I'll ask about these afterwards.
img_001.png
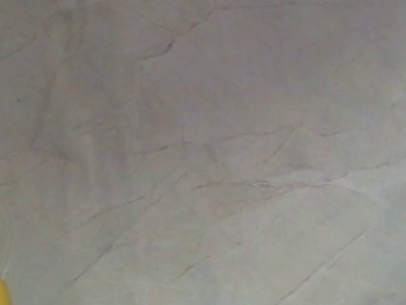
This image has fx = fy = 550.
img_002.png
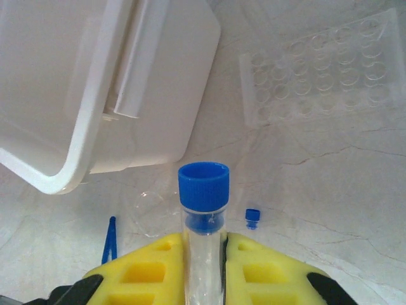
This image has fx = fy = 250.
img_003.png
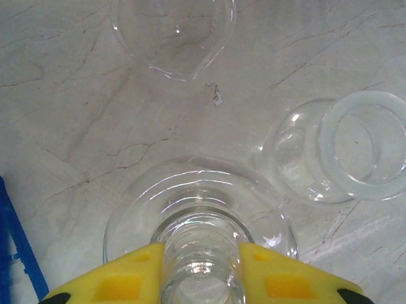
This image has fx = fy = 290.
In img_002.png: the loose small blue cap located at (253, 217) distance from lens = 266 mm.
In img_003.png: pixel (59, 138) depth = 163 mm.
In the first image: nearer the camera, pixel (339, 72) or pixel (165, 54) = Pixel (165, 54).
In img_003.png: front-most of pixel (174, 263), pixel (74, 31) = Pixel (174, 263).
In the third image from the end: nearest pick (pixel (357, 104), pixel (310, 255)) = Pixel (310, 255).
